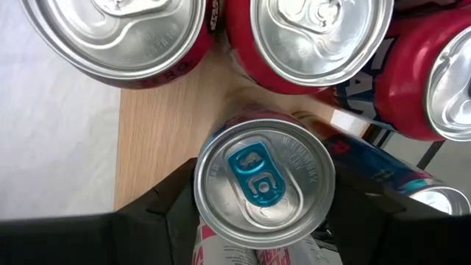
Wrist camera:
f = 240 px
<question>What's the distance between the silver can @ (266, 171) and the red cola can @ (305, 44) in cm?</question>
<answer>5.1</answer>
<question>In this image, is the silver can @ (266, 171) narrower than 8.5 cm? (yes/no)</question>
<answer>yes</answer>
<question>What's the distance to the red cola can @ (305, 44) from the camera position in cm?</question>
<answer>9.0</answer>
